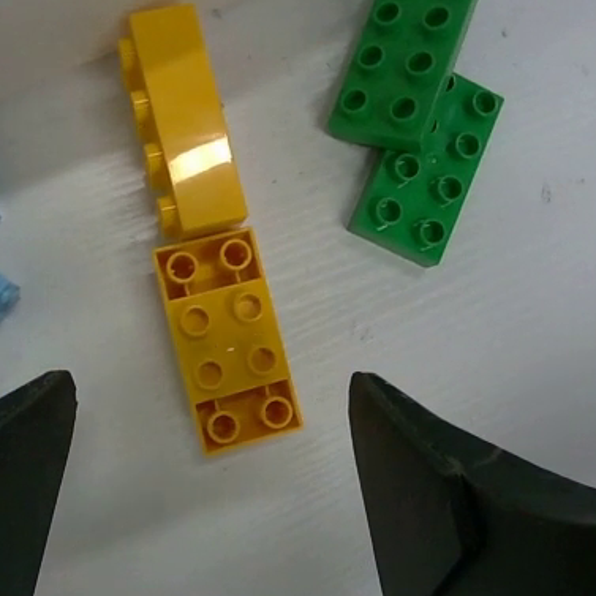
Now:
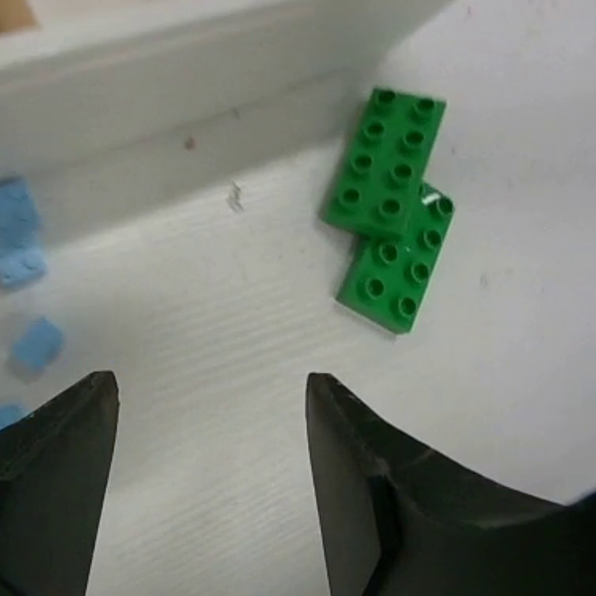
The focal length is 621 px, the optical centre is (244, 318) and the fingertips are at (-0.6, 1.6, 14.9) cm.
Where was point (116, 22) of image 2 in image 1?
out of view
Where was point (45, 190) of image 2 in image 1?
out of view
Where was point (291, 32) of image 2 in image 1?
out of view
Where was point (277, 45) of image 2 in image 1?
out of view
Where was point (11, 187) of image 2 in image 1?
out of view
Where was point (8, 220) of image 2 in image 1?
out of view
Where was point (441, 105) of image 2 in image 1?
out of view
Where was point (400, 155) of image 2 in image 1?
[420, 42]
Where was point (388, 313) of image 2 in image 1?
[409, 242]
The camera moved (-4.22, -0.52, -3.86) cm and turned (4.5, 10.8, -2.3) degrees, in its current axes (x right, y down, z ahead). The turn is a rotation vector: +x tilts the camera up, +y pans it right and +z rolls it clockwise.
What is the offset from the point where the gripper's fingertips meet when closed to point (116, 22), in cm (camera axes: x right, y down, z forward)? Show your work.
Match in image 1: out of view, so can't triangulate
Depth by eye: about 13.6 cm
Right of the camera = (x - centre x) * depth / focal length = (116 - 244) * 13.6 / 621 = -2.8 cm
Down from the camera = (y - centre y) * depth / focal length = (22 - 318) * 13.6 / 621 = -6.5 cm
Offset = (right, down, depth) - fingertips = (-2.8, -6.5, 13.6) - (-0.6, 1.6, 14.9) = (-2.2, -8.1, -1.3) cm
Between the fingers? no
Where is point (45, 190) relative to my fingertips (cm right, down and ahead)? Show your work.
Match in image 1: out of view, so can't triangulate
Depth by eye: about 22.0 cm
Right of the camera = (x - centre x) * depth / focal length = (45 - 244) * 22.0 / 621 = -7.0 cm
Down from the camera = (y - centre y) * depth / focal length = (190 - 318) * 22.0 / 621 = -4.5 cm
Offset = (right, down, depth) - fingertips = (-7.0, -4.5, 22.0) - (-0.6, 1.6, 14.9) = (-6.4, -6.1, 7.1) cm
Between the fingers? no
